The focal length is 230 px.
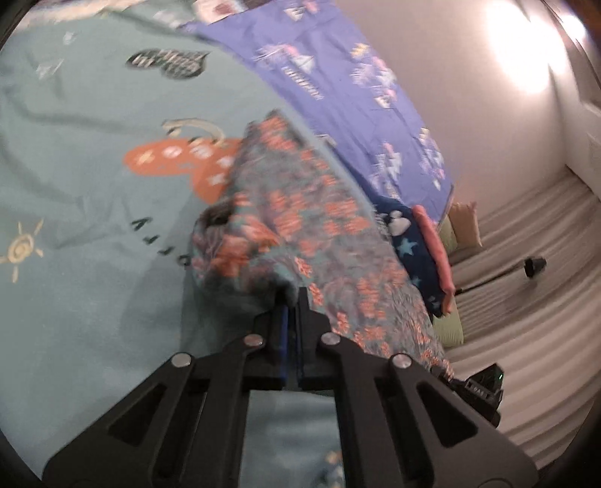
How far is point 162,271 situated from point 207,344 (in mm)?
51

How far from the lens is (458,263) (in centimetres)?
144.0

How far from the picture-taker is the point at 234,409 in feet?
0.15

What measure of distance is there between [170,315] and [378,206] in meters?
0.67

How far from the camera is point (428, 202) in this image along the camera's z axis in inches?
45.26

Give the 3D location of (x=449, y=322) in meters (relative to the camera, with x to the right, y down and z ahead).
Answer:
(0.941, 0.509, 1.072)

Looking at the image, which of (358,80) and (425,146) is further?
(425,146)

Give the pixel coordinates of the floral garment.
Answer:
(319,225)

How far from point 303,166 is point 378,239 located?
0.529ft

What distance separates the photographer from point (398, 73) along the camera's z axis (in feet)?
3.07

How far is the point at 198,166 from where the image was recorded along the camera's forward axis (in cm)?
19.7

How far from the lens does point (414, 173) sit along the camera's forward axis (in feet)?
3.49

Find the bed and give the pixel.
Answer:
(75,210)

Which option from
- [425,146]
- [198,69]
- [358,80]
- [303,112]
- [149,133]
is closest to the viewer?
[149,133]

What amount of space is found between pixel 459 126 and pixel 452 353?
1.45m

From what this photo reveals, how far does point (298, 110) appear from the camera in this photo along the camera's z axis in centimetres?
58.7

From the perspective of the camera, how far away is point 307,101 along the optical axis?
635 mm

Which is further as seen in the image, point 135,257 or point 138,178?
point 138,178

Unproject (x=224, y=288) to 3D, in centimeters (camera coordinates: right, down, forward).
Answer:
(-3.5, 2.7, 11.6)
